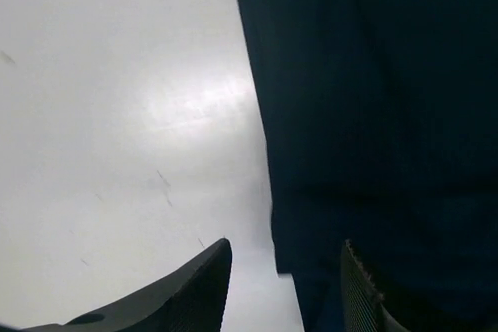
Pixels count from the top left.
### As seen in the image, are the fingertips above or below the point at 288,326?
above

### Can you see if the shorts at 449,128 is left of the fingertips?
no

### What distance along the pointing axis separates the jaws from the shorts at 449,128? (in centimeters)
7.1 cm

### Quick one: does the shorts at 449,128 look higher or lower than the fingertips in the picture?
higher

